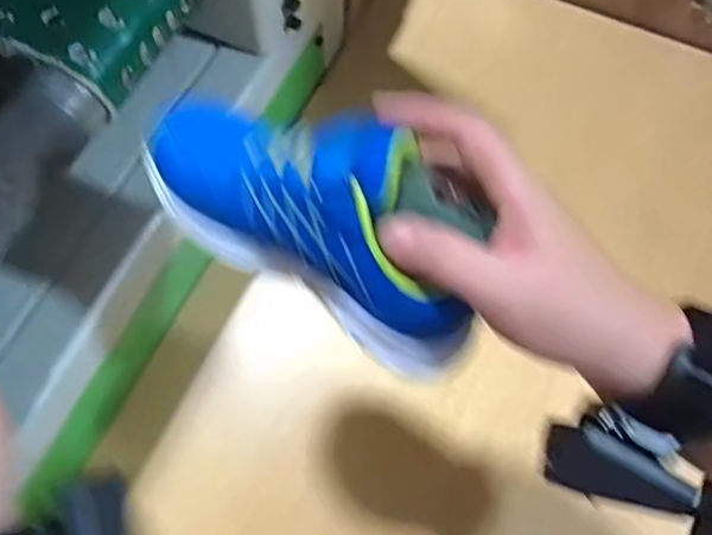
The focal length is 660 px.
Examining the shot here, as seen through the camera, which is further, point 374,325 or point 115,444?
point 115,444

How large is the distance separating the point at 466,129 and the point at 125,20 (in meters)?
0.278

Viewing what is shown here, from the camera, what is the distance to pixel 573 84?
652 millimetres

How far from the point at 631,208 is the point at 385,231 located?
1.397ft

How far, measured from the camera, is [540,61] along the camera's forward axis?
66.2 centimetres

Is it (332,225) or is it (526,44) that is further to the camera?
(526,44)

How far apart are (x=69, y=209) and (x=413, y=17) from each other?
0.441 metres

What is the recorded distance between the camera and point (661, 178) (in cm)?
65.0

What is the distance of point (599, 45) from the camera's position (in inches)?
25.64

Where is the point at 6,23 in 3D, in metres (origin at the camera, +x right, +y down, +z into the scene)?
(-0.239, -0.167, 0.439)

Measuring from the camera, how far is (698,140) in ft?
2.243

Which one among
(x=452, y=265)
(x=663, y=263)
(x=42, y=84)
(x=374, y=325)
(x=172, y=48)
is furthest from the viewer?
(x=663, y=263)

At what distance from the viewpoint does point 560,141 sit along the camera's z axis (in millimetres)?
670

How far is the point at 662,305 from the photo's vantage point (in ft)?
0.980

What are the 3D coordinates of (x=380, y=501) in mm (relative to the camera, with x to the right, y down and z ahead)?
(21, 204, 597)

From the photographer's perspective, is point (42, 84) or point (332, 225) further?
point (42, 84)

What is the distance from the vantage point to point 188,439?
1.922ft

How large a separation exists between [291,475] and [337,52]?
0.440 meters

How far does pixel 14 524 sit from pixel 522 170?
0.265 metres

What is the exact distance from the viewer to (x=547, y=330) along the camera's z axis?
291 mm

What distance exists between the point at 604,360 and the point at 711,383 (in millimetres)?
44

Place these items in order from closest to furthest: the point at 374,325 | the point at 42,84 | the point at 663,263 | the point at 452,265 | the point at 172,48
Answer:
1. the point at 452,265
2. the point at 374,325
3. the point at 42,84
4. the point at 172,48
5. the point at 663,263

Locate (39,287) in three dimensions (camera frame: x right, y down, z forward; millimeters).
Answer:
(-239, 15, 499)
